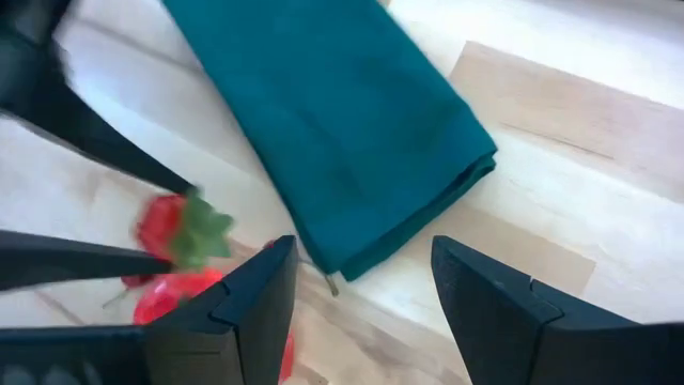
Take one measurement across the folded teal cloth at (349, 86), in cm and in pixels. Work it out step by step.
Physical span ≈ 11.7 cm
Endpoints: (251, 144), (417, 47)
Span in pixels = √((417 − 251)² + (144 − 47)²) = 192 px
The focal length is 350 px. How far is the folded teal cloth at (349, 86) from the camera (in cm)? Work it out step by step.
Depth = focal length × physical span ÷ span in pixels = 350 × 11.7 ÷ 192 = 21.3 cm
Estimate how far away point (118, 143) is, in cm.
13.7
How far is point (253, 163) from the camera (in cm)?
23.4
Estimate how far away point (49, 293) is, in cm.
27.2
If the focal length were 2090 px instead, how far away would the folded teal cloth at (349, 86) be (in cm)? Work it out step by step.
Depth = focal length × physical span ÷ span in pixels = 2090 × 11.7 ÷ 192 = 127.4 cm
